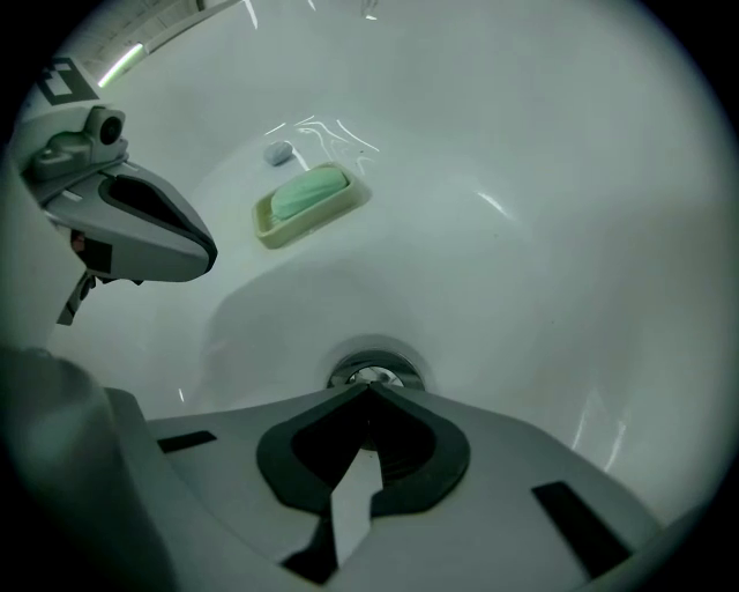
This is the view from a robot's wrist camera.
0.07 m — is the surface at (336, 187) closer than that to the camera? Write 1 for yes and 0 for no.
0
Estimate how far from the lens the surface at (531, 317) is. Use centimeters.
About 9.8 cm.
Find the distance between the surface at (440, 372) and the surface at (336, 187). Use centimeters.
About 17.9 cm.
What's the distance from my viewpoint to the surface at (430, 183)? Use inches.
About 6.1 in.
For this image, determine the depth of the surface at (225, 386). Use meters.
About 0.126 m.
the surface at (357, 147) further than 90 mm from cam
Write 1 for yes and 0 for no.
1
